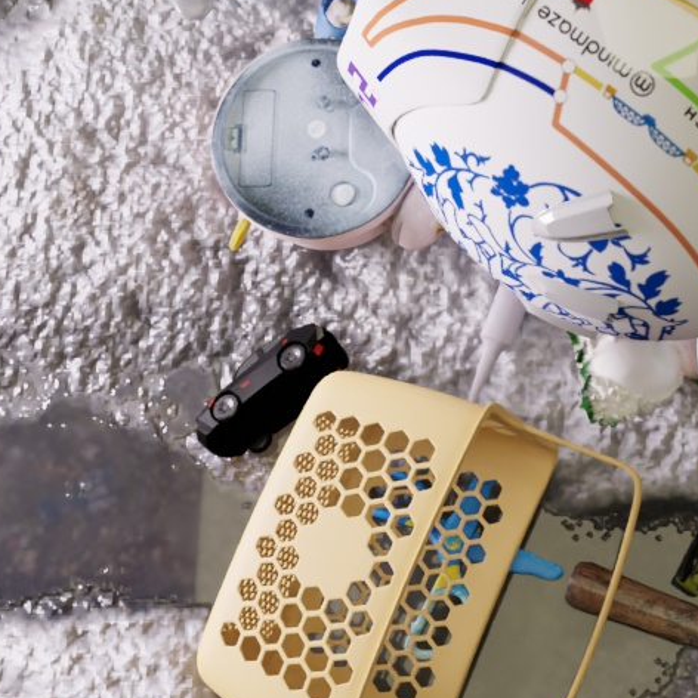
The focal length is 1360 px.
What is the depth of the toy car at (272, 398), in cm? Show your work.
Opposite edges: (329, 331), (209, 452)
Real size ≈ 9.3 cm
Size in pixels = √((329 - 209)² + (452 - 331)²) = 170 px
Distance from the camera = focal length · real size / size in pixels = 1360 · 9.3 / 170 = 74.4 cm
